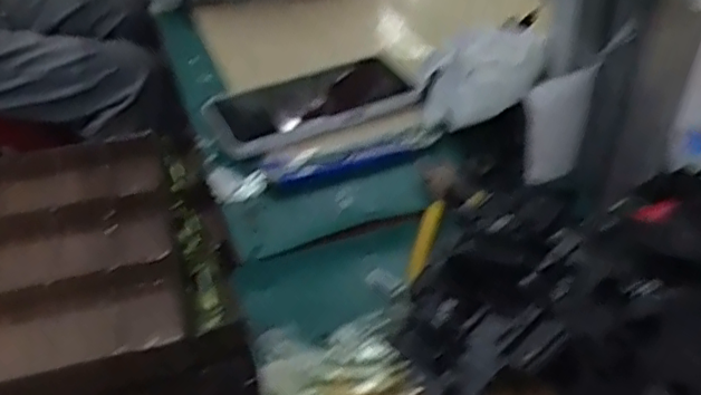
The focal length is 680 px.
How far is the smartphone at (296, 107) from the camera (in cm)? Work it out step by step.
Opposite edges: (212, 132), (410, 84)
Real size parallel to the image plane ~ 16.3 cm
Apparent size = sqrt((410 - 212)**2 + (132 - 84)**2) = 204 px
Distance from the camera = focal length * real size / apparent size = 680 * 16.3 / 204 = 54.3 cm
